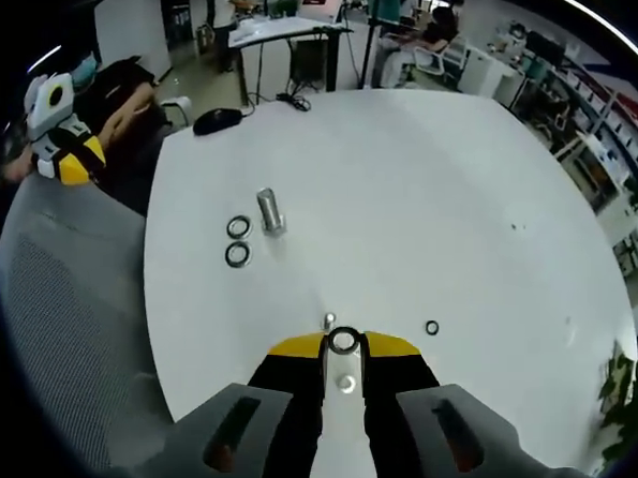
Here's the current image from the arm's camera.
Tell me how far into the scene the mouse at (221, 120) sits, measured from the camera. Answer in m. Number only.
0.400
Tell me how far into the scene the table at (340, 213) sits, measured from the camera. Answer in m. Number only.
0.304
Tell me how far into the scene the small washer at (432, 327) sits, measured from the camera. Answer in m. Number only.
0.228
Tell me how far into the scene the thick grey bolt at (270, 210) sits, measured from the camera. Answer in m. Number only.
0.249
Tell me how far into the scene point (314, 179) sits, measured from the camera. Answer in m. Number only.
0.335
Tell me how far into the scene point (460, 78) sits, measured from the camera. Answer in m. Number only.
2.223
